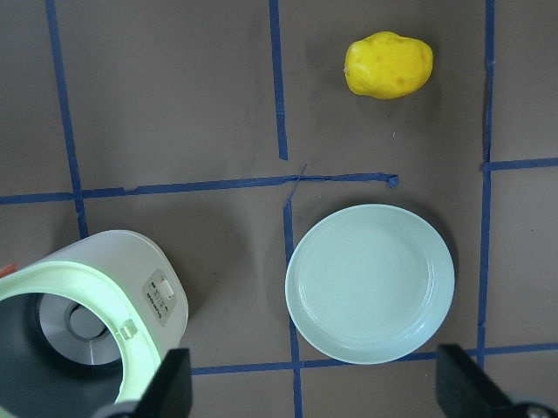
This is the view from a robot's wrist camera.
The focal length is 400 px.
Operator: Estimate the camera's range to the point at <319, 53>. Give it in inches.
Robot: 17.6 inches.
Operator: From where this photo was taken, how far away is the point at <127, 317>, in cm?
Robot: 33.1 centimeters.
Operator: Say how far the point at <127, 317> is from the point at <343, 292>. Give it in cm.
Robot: 25.8 centimeters.
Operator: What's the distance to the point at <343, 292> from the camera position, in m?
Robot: 0.491 meters.
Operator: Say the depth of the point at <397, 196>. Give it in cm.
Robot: 47.8 centimeters.
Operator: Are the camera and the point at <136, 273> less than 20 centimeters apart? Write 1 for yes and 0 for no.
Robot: 0
